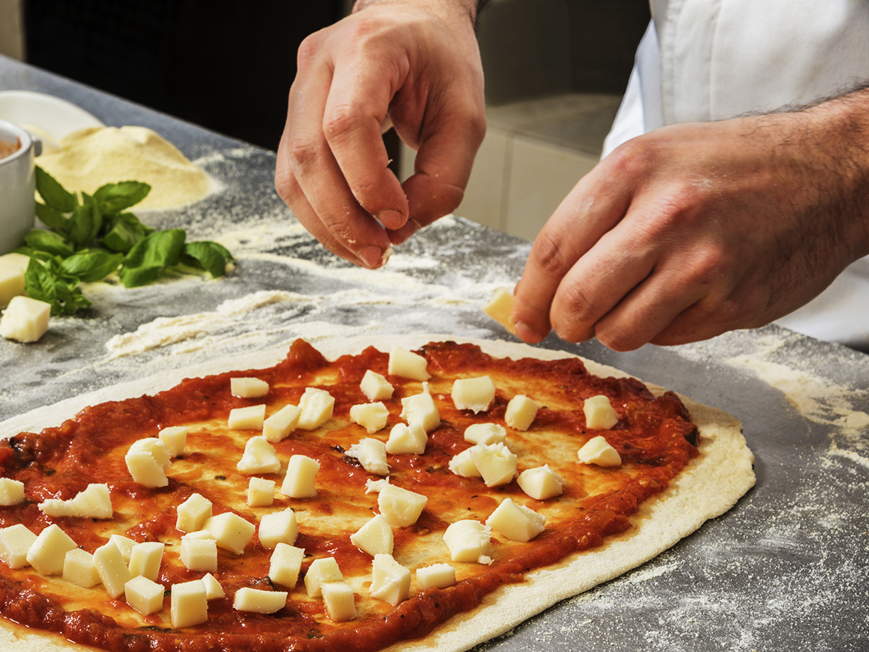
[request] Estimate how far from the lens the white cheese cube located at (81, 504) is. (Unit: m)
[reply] approximately 0.657 m
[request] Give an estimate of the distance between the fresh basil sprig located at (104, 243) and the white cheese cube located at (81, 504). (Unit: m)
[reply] approximately 0.272 m
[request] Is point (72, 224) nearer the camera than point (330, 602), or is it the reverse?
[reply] point (330, 602)
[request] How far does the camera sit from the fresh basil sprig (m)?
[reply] approximately 0.893 m
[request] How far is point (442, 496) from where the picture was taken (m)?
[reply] approximately 0.680 m
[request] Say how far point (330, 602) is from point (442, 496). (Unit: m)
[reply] approximately 0.095 m
